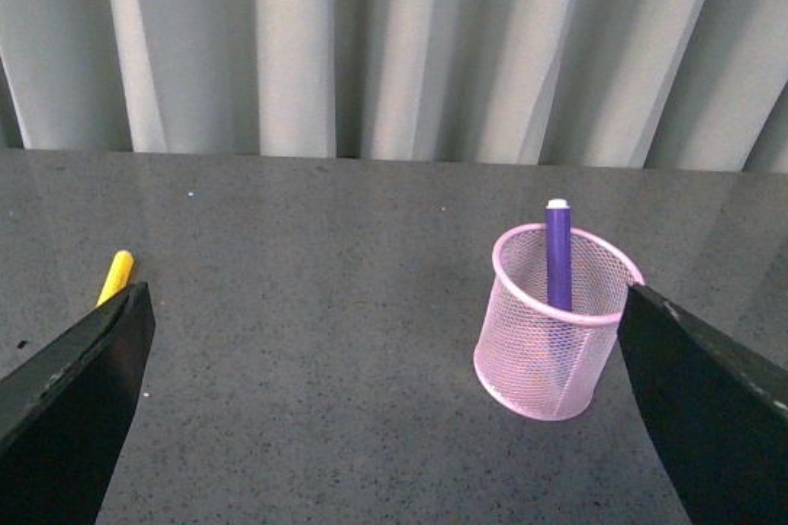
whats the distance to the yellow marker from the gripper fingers 41.3 cm.
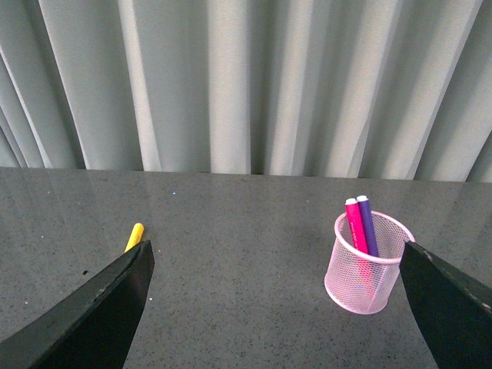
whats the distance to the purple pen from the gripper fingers 26.6 cm.
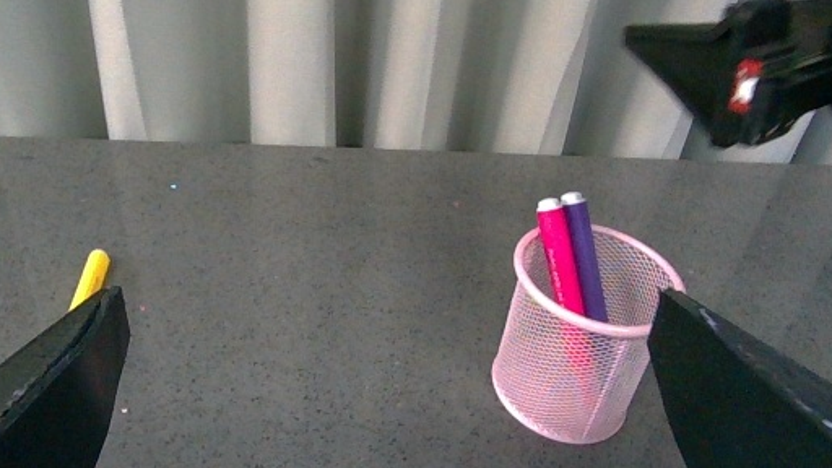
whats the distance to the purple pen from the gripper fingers 26.6 cm.
